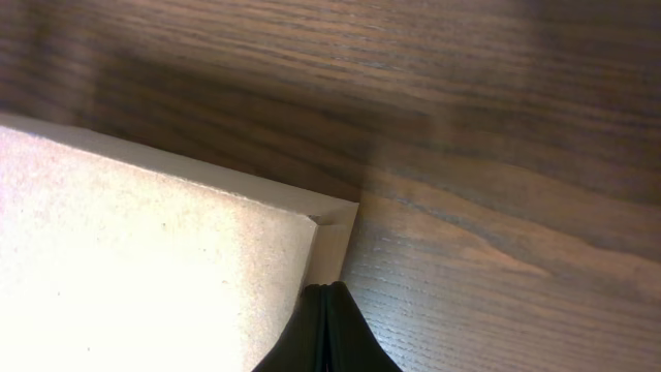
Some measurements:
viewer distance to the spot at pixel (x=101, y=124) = 228 millimeters.
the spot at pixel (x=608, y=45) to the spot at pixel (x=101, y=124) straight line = 305 millimeters.
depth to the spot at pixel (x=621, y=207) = 164 millimeters.
